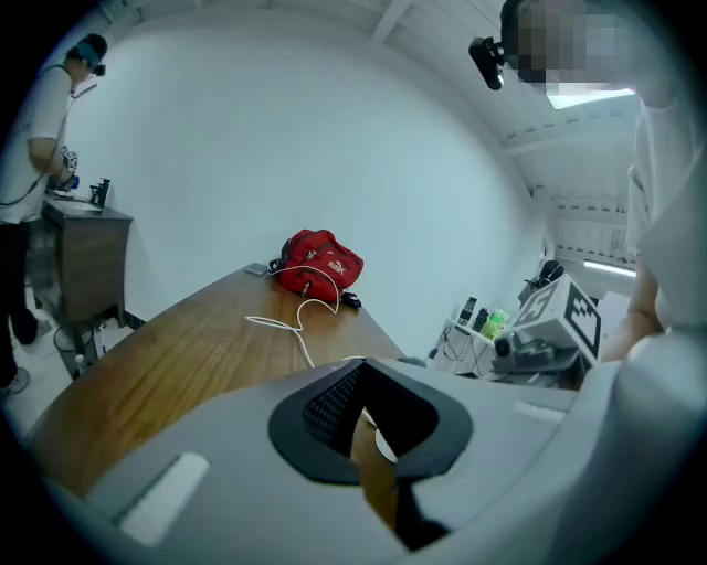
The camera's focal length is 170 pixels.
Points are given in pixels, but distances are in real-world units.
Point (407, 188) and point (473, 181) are 726 millimetres apart.
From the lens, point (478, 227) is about 1245 millimetres away.
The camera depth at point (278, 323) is 381 millimetres.
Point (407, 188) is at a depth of 966 millimetres.
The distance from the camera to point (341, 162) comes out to 817 millimetres.
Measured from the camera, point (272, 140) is 680 millimetres away.
